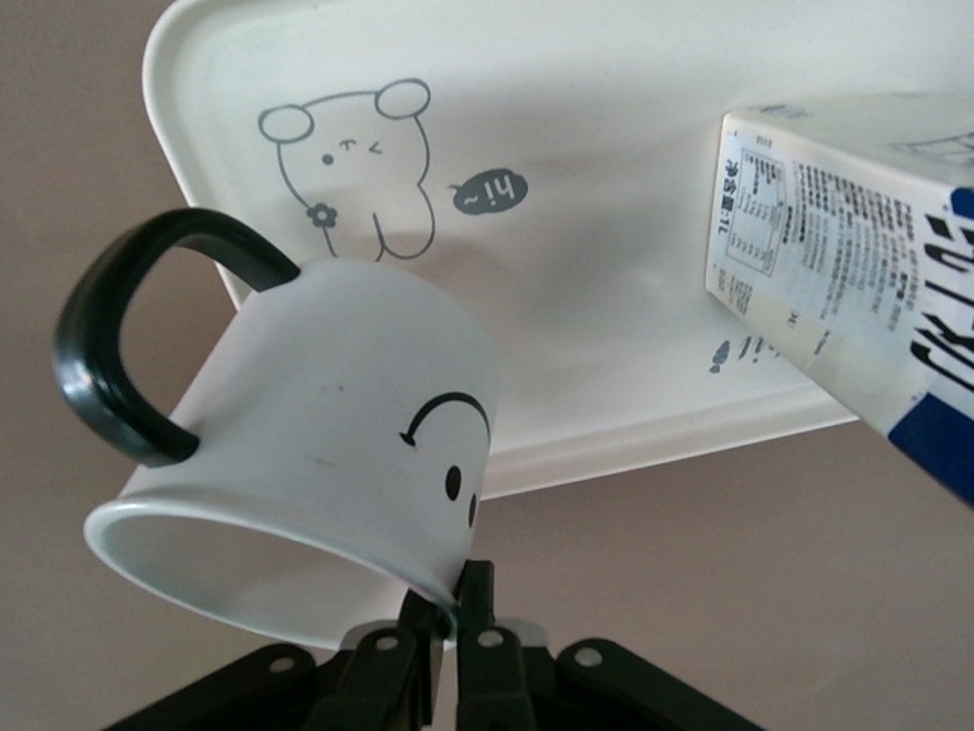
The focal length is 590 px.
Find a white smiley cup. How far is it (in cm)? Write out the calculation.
Position in the image: (306, 488)
Endpoints: (55, 364), (477, 498)
Size in pixels = √((477 - 55)² + (498 - 364)²) = 443 px
Actual size ≈ 9.3 cm
Distance from the camera = focal length · actual size / size in pixels = 590 · 9.3 / 443 = 12.4 cm
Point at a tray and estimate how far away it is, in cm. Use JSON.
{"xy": [512, 151], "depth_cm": 21.4}
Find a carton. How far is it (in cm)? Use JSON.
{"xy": [840, 252], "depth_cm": 17.4}
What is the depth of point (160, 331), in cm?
23.7
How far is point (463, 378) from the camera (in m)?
0.154
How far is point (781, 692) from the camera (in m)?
0.431
